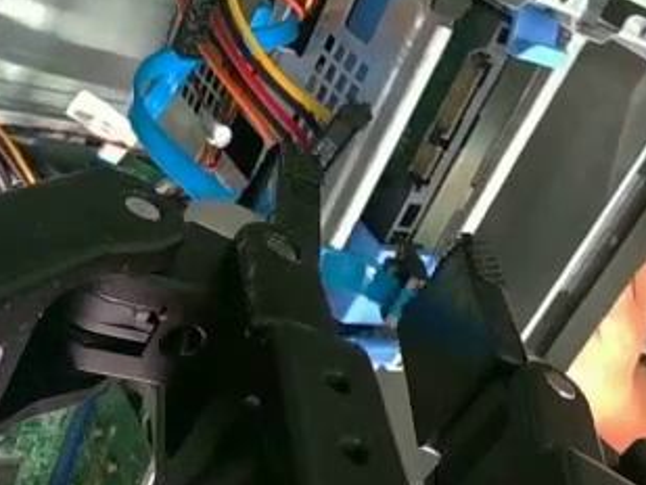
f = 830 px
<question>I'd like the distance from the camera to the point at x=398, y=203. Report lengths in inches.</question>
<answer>9.1 inches</answer>
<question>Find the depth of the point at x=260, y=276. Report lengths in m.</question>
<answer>0.111 meters</answer>
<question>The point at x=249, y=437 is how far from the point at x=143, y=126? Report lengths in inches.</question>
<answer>4.6 inches</answer>
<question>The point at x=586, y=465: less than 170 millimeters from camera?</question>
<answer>Yes</answer>
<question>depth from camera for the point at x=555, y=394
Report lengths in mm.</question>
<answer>121 millimeters</answer>
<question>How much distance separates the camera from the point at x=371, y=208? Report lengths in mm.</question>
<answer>237 millimeters</answer>
